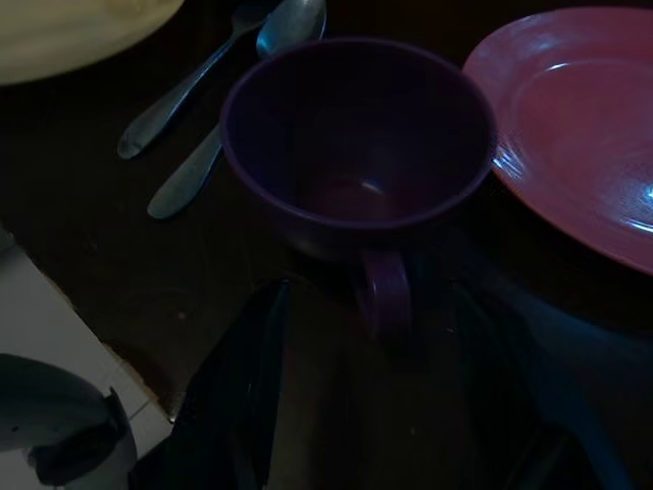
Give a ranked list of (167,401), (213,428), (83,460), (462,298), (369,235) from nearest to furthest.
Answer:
(213,428) < (462,298) < (369,235) < (167,401) < (83,460)

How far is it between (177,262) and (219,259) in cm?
1.9

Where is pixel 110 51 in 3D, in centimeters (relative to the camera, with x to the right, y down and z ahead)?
(-12.6, -11.0, 24.1)

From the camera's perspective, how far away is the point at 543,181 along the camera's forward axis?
0.198m

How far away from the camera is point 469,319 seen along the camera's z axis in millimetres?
93

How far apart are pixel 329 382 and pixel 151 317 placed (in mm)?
80

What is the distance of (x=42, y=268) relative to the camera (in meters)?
0.187

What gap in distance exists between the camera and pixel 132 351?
16.9 cm

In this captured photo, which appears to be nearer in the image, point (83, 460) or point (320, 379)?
point (320, 379)

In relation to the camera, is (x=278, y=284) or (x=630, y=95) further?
(x=630, y=95)

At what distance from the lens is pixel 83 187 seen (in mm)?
207

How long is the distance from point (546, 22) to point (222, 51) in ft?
0.669

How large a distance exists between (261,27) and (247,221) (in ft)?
0.450

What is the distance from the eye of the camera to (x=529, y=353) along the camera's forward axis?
7.5cm

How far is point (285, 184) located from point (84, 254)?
0.098 m

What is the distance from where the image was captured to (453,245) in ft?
0.643

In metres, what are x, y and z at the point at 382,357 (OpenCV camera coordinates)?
(0.023, 0.048, 0.166)

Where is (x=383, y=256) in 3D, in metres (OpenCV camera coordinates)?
(0.019, 0.006, 0.136)

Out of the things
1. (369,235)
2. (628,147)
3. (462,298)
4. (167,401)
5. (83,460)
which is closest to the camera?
(462,298)

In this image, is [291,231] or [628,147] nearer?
[291,231]

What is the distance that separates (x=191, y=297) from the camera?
0.181 metres

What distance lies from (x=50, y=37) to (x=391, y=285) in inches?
11.14

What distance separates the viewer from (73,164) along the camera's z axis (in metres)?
0.214
